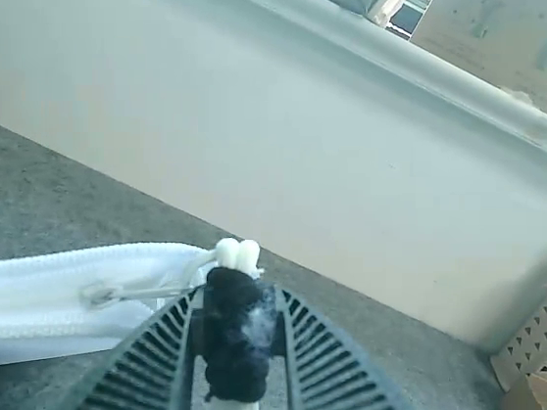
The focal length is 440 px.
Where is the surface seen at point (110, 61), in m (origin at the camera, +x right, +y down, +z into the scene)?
(-0.170, -0.150, 0.464)

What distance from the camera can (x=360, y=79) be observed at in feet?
1.54

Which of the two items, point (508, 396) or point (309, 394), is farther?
point (508, 396)

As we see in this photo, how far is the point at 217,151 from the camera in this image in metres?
0.51

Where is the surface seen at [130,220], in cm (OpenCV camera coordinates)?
(-15.5, 1.7, 48.0)

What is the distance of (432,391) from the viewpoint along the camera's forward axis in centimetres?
44.8

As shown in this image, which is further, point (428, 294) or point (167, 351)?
point (428, 294)

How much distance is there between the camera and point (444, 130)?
19.19 inches

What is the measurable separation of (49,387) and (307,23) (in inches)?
15.15

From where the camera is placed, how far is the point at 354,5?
0.43 meters

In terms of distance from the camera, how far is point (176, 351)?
9.9cm

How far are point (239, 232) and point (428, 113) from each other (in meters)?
0.26

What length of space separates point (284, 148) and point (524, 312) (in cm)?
37.6

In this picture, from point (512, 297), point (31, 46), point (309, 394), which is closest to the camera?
point (309, 394)

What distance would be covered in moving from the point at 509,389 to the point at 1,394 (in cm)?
50.1

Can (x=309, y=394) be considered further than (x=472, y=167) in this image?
No

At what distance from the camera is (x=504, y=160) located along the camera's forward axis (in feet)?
1.63

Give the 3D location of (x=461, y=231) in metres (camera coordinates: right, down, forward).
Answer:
(0.226, 0.032, 0.535)

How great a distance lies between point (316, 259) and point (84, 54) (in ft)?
1.15

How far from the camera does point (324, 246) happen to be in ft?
1.82

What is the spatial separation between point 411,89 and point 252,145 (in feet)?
0.59

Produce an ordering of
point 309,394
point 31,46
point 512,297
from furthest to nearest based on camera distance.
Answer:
point 512,297
point 31,46
point 309,394

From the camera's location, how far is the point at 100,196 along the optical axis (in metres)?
0.50
